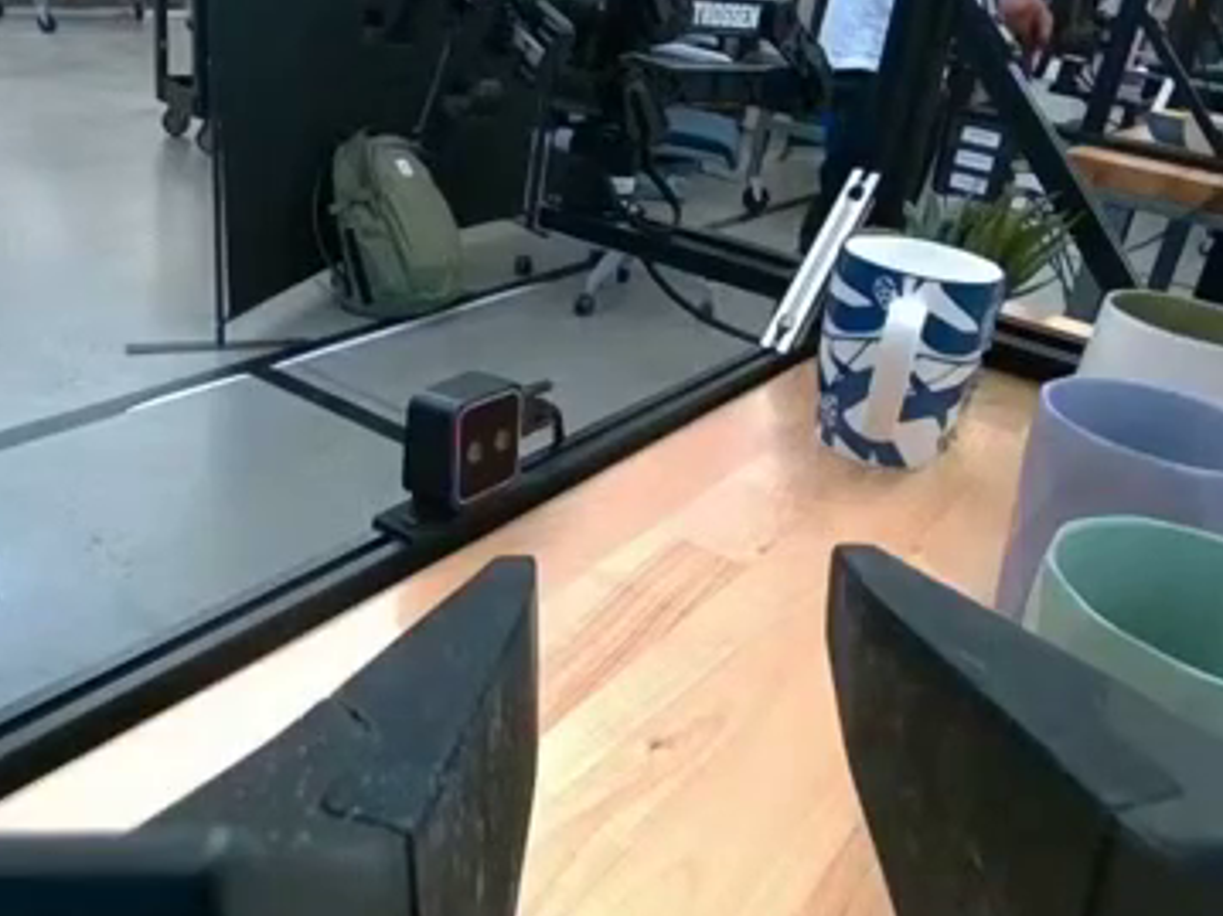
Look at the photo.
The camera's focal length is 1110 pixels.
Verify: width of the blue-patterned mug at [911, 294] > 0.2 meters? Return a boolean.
false

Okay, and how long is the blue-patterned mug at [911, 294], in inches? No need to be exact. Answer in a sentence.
The length of the blue-patterned mug at [911, 294] is about 5 inches.

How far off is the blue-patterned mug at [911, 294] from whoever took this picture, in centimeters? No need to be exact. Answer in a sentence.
Along the camera's viewing axis, the blue-patterned mug at [911, 294] is 59 centimeters out.

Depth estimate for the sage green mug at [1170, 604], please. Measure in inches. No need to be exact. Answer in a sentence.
The depth of the sage green mug at [1170, 604] is 13 inches.

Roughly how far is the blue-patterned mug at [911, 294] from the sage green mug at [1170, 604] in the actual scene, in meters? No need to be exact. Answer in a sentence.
The estimated distance from the sage green mug at [1170, 604] to the blue-patterned mug at [911, 294] is 0.28 meters.

